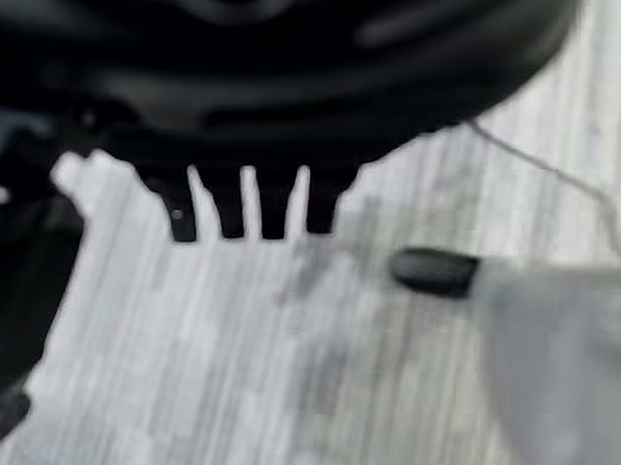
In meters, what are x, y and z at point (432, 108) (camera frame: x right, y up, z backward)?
(0.020, 0.020, -0.066)

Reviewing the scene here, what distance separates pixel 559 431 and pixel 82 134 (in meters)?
0.225

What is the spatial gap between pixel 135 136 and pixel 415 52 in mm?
46

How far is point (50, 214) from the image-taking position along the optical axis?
0.063m

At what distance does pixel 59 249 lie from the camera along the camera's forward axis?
68 mm

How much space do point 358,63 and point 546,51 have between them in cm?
3.4

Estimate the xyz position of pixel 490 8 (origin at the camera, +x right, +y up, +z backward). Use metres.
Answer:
(0.023, 0.030, -0.054)

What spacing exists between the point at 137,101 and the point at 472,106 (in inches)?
2.14

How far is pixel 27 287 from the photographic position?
0.064 m

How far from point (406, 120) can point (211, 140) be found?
1.33 inches

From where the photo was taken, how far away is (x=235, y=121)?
63mm

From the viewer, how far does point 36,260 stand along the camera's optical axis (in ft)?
0.209

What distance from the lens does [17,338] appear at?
0.067 meters

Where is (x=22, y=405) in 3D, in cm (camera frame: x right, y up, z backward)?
(-7.1, -4.3, -8.6)

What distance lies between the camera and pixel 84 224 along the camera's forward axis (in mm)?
73

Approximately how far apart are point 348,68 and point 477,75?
2.1 centimetres

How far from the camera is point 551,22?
63 mm

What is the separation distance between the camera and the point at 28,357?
0.071 m
